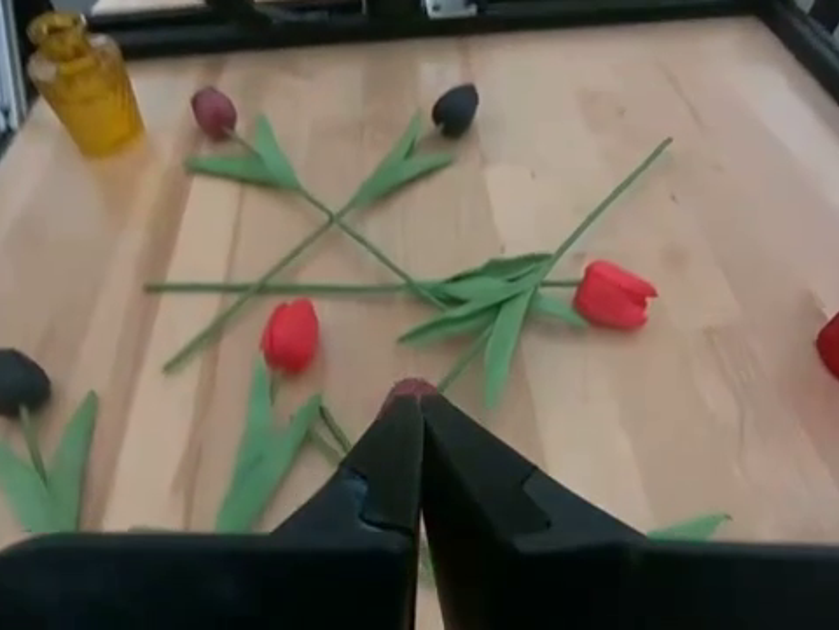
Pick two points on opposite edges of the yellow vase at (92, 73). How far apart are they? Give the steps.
Real size: about 6.9 cm
Opposite edges: (50, 105), (119, 54)
Apparent size = sqrt((119 - 50)^2 + (105 - 54)^2) = 86 px
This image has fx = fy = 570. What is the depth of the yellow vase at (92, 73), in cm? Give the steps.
Depth = focal length * real size / apparent size = 570 * 6.9 / 86 = 45.7 cm
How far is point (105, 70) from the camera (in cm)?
45.4
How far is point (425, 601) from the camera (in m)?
0.264
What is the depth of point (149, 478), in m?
0.309
